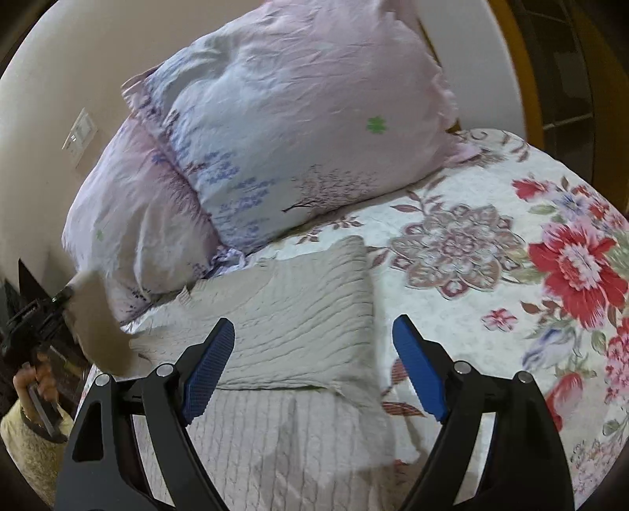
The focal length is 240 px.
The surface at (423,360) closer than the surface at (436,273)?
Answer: Yes
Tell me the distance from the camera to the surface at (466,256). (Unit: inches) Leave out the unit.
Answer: 7.9
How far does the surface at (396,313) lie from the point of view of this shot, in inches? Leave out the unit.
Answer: 7.7
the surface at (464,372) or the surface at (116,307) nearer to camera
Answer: surface at (464,372)
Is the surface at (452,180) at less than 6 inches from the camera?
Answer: No
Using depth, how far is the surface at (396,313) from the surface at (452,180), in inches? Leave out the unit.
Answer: 8.4
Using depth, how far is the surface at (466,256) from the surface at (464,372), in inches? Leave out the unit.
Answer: 6.6
